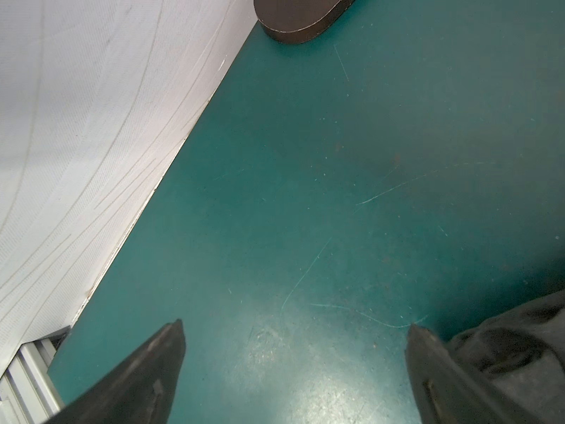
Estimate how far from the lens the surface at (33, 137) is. 233mm
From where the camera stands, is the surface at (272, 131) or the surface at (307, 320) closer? the surface at (307, 320)
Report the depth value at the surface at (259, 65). 324mm
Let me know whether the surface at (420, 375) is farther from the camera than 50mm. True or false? true
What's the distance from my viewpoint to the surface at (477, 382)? 62mm
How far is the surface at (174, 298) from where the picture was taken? 299mm
